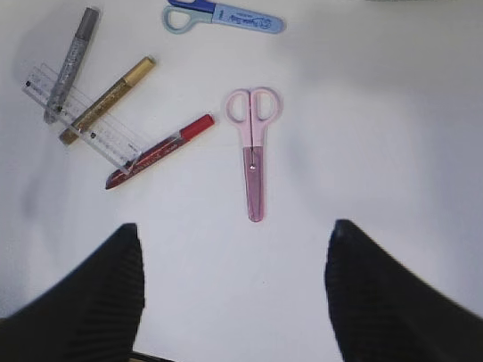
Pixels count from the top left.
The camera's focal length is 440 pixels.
If you swept your eyes up from the bottom edge of the picture, which of the pink scissors at pixel [253, 127] or the blue scissors at pixel [201, 11] would you come to first?
the pink scissors

Reading the photo row by row from the top, which of the pink scissors at pixel [253, 127] or the blue scissors at pixel [201, 11] would you reach first?
the blue scissors

